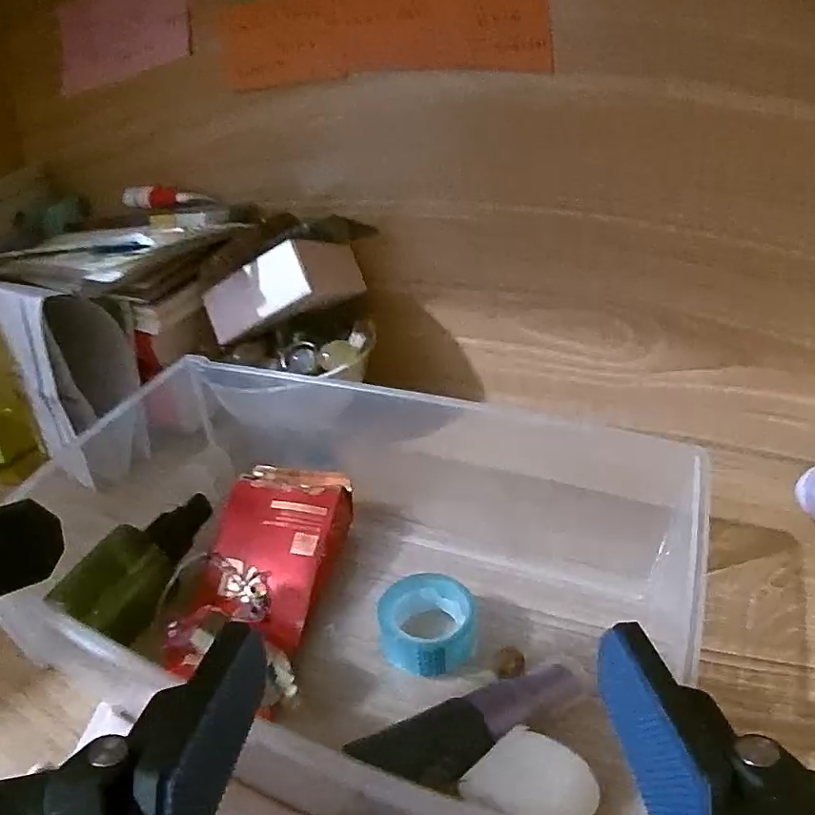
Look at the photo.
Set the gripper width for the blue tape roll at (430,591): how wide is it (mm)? 37
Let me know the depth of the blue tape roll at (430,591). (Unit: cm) 23.3
